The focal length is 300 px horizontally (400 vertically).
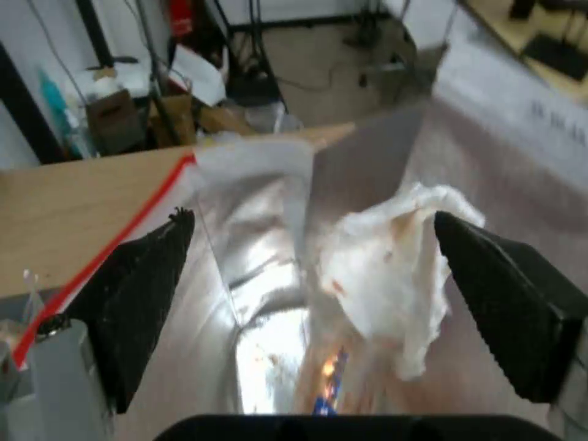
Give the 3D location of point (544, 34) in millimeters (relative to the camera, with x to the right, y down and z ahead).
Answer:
(837, -466, 1007)

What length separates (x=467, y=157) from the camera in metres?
0.26

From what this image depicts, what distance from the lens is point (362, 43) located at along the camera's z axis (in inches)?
107.29

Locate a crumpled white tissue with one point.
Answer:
(392,269)

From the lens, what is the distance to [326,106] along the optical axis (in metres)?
2.22

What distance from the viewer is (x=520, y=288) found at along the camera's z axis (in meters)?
0.08

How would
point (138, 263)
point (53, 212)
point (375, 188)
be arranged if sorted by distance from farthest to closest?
1. point (53, 212)
2. point (375, 188)
3. point (138, 263)

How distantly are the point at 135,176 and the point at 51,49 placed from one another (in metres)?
0.61

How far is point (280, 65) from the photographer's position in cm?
247.4

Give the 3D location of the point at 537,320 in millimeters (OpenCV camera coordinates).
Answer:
(61, 20, 76)

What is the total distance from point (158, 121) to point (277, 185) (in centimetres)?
125.0

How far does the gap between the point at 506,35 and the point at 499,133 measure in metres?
1.04

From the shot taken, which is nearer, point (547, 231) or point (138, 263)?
point (138, 263)

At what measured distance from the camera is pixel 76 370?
0.204 feet

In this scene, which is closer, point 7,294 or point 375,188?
point 375,188

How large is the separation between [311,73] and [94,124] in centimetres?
183.5

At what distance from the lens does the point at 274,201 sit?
288 mm

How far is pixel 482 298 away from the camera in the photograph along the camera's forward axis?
97 mm
